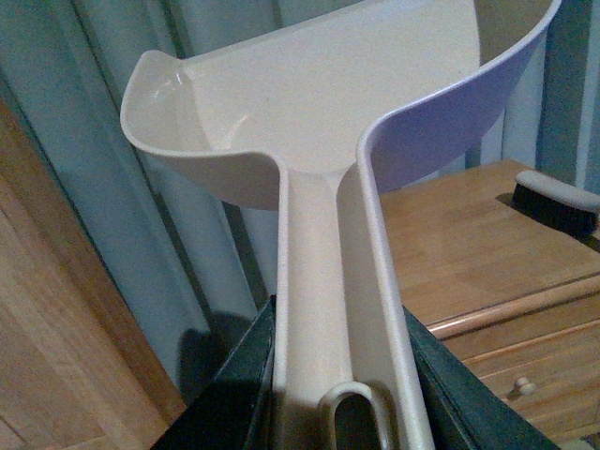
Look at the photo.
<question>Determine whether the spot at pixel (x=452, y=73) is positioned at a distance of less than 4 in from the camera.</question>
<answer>Nope</answer>
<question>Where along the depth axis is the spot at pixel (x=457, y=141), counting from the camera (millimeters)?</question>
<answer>123 mm</answer>
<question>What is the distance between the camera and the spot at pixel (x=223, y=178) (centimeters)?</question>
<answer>13.7 cm</answer>
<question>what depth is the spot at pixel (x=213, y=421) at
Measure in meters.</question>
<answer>0.060 m</answer>
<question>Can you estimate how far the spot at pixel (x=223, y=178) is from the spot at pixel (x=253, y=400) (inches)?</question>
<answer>3.6 in</answer>
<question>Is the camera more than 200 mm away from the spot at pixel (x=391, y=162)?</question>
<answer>Nope</answer>
